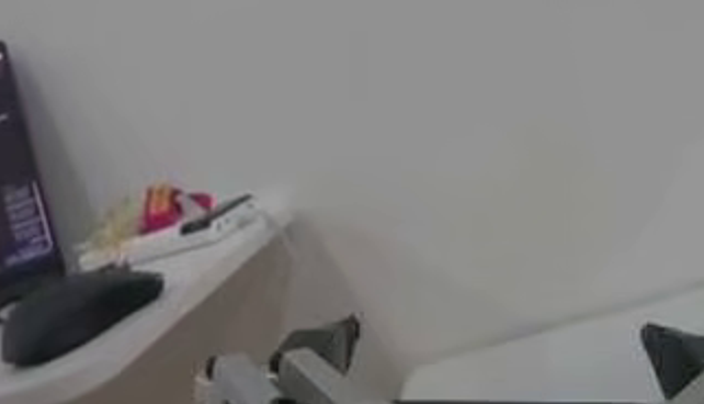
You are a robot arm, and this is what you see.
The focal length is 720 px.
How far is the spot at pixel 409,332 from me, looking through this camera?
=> 0.763 metres
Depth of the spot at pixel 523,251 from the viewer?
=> 0.708 metres
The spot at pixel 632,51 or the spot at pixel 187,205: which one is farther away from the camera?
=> the spot at pixel 187,205
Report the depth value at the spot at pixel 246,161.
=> 0.763 metres
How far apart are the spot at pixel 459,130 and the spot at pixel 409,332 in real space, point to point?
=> 0.220 metres
